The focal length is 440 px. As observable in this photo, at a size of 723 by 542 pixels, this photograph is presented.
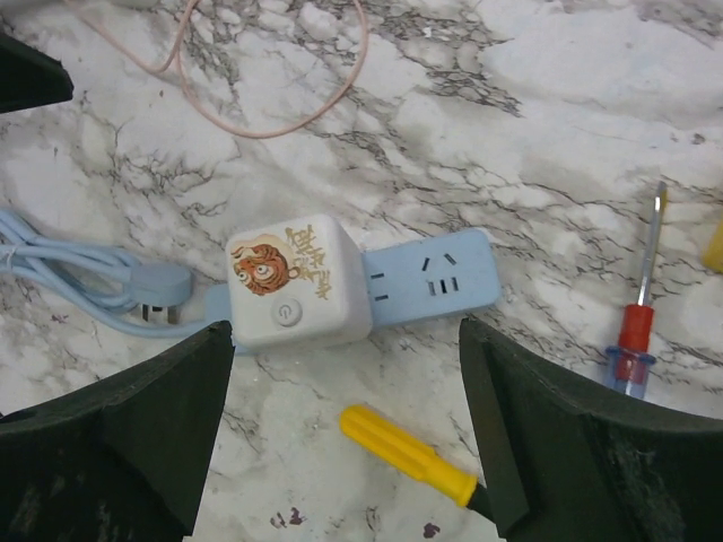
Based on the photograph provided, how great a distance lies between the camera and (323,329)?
193 mm

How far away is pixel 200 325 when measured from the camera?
29.3cm

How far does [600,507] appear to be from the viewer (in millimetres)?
65

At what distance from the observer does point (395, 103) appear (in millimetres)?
303

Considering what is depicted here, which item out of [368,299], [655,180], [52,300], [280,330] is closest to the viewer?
[280,330]

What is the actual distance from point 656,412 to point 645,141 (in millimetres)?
251

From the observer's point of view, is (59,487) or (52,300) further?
(52,300)

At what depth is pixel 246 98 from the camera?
327mm

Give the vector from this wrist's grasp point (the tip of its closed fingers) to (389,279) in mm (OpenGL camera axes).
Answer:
(19, 17, -101)

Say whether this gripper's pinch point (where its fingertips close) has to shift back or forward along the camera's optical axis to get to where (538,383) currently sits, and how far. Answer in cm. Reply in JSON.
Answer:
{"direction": "back", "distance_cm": 5.9}

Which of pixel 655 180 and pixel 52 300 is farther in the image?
pixel 52 300

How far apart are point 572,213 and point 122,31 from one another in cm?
38.1

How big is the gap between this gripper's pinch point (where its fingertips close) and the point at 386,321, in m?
0.098

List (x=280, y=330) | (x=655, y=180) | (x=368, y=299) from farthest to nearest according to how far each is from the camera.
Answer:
(x=655, y=180)
(x=368, y=299)
(x=280, y=330)

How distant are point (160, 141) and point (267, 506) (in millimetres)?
269

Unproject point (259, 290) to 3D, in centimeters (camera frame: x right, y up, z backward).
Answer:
(-4.8, -0.7, -20.0)

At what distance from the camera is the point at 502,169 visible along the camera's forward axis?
28.0 centimetres

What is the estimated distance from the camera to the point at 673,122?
10.44 inches

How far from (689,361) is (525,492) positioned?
0.675 feet

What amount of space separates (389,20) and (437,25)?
0.036 m

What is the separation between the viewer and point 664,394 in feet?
0.778

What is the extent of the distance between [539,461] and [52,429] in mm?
82

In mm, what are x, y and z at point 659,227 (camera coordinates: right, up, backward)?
(167, 26, -248)

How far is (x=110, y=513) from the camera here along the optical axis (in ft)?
0.255

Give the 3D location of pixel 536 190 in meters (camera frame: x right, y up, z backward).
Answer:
(0.106, 0.052, -0.273)

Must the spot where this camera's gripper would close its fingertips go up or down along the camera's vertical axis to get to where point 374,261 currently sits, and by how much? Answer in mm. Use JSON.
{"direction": "up", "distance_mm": 27}

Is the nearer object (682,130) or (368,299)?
(368,299)
